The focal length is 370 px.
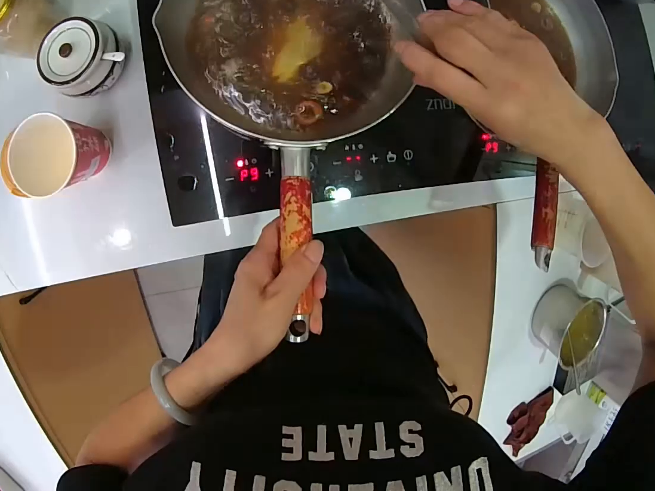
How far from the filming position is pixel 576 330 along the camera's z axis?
560 mm

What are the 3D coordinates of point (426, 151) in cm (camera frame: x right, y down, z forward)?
(11.2, -10.4, 38.9)

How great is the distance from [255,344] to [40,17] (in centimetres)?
43.3

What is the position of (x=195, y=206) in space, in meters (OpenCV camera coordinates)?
(-0.133, -0.041, 0.354)

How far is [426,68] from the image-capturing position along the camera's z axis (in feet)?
0.66

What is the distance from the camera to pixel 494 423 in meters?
0.66

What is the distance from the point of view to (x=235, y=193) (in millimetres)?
357

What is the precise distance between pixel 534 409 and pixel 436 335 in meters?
0.31

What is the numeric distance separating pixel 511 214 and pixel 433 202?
15.1 centimetres

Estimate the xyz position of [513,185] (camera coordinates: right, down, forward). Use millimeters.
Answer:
(295, -94, 517)

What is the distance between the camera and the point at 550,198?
0.32 metres

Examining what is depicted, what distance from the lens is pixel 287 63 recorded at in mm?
332

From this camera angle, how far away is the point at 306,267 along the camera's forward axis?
0.27 m

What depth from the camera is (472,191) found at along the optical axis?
0.51 metres

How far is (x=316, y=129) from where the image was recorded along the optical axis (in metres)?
0.34

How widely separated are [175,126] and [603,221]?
0.39 metres
